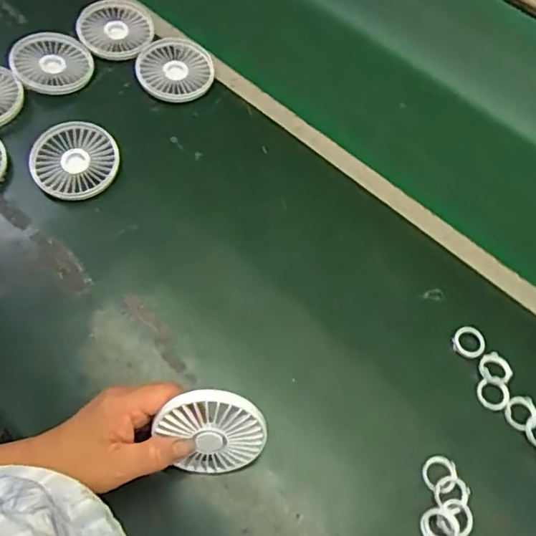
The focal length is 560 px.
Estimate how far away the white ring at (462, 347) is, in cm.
53.1
